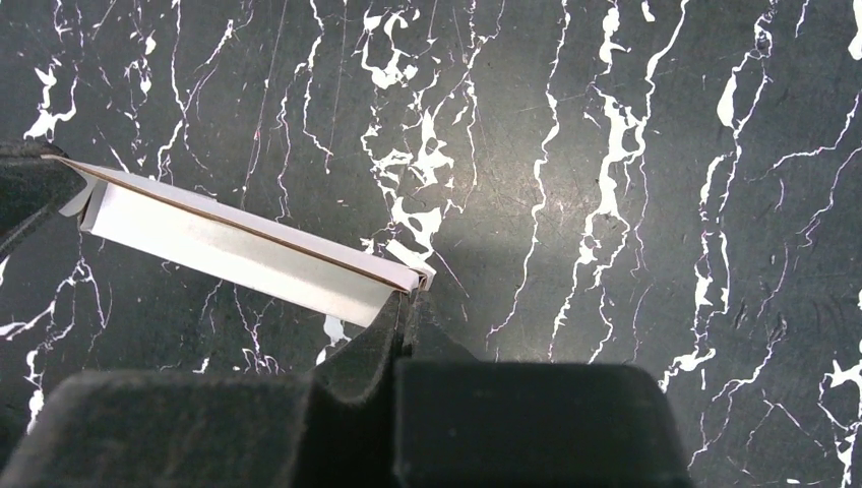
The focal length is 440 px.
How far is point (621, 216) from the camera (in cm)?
23.6
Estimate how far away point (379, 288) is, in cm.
15.6
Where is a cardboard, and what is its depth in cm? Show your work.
Location: (166, 221)
Endpoints: (67, 204), (408, 291)
Span in pixels = √((408 − 67)² + (291 − 204)²) = 352 px
Actual span ≈ 12.3 cm
Distance from the camera = focal length × actual span ÷ span in pixels = 440 × 12.3 ÷ 352 = 15.4 cm
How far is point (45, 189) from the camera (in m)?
0.140
